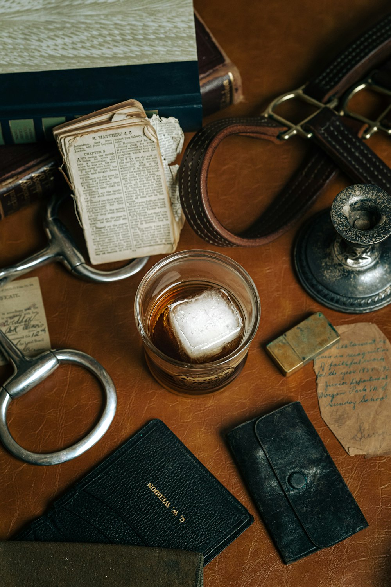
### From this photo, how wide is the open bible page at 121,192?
approximately 7.1 centimeters

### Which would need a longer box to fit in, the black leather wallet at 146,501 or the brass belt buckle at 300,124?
the black leather wallet

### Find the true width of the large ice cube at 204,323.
approximately 4.9 centimeters

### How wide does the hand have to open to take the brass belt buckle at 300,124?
approximately 4.1 centimeters

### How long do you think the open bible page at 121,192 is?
approximately 10.2 centimeters

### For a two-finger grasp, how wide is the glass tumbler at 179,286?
approximately 9.1 centimeters

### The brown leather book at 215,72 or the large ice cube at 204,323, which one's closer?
the large ice cube

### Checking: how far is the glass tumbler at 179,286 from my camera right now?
approximately 62.9 centimeters

